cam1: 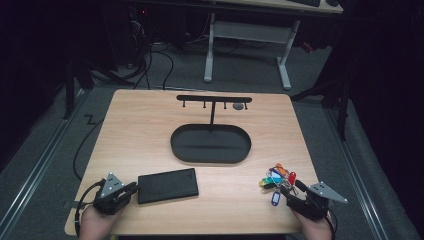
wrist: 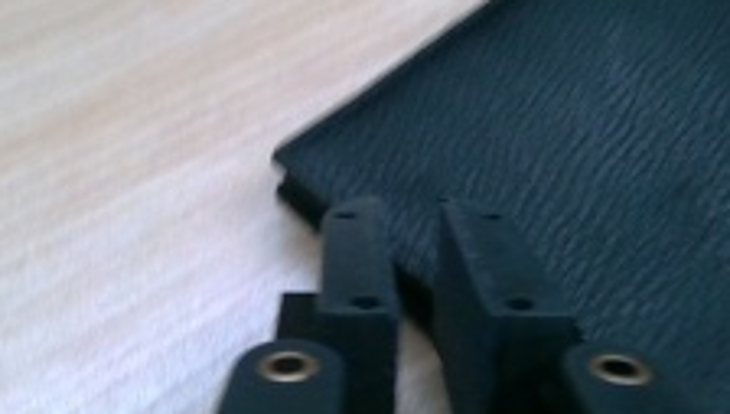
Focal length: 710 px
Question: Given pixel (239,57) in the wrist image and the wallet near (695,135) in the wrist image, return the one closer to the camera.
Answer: The wallet near (695,135) in the wrist image

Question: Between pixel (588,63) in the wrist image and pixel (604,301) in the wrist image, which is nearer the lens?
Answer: Pixel (604,301) in the wrist image

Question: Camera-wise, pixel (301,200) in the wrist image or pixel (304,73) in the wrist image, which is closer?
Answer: Pixel (301,200) in the wrist image

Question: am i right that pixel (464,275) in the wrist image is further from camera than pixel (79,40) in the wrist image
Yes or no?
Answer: No

